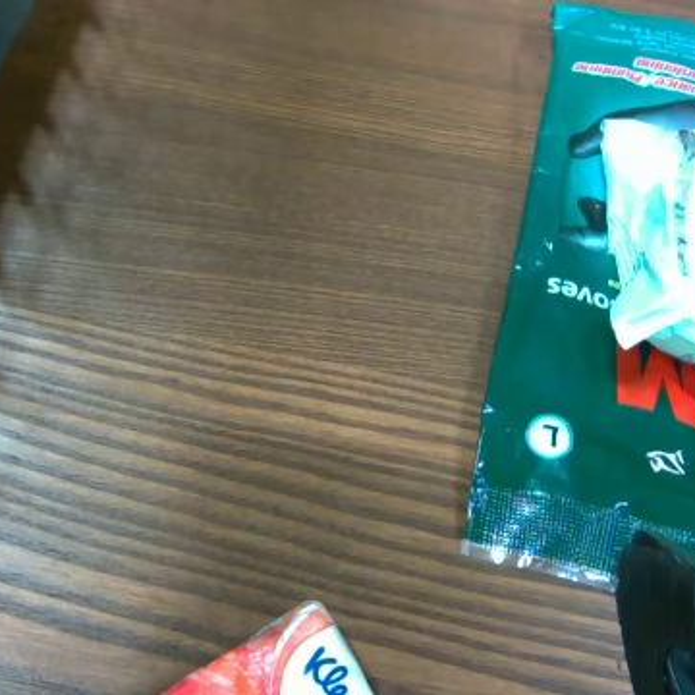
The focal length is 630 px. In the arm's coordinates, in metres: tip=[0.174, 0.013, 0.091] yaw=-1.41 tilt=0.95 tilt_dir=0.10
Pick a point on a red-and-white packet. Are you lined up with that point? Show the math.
Red-and-white packet: at (288, 667)
Spot straight below the gripper: (258, 624)
Gap right in the picture ≈ 0.008 m
Gap up in the picture ≈ -0.011 m
Picture right, in the arm's axes = (cos(yaw), sin(yaw)) = (cos(-1.41), sin(-1.41)) = (0.160, -0.987)
Picture up, in the arm's axes = (-sin(yaw), cos(yaw)) = (0.987, 0.160)
Move = gap right · picture right + gap up · picture up = 0.008 · (0.160, -0.987) + (-0.011) · (0.987, 0.160) = (-0.010, -0.010) m
Target = tip + move = (0.174, 0.013) + (-0.010, -0.010) = (0.164, 0.003) m
Distance to move = √((-0.010)² + (-0.010)²) = 0.014 m
Lined up (within 0.02 m)? 0.014 < 0.02, so yes
